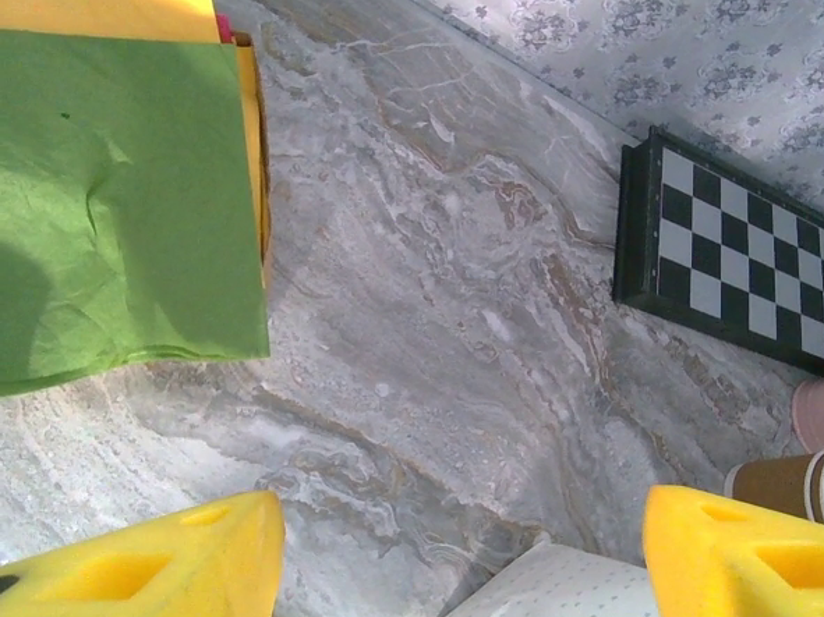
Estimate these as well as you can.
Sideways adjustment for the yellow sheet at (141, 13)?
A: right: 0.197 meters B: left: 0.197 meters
B: left: 0.197 meters
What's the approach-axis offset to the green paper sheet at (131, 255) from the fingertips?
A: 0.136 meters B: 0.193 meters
B: 0.193 meters
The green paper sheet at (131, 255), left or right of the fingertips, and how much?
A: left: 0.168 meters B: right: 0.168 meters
A: left: 0.168 meters
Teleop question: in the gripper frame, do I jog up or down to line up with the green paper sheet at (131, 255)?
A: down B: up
A: down
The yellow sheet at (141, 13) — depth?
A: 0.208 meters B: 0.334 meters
B: 0.334 meters
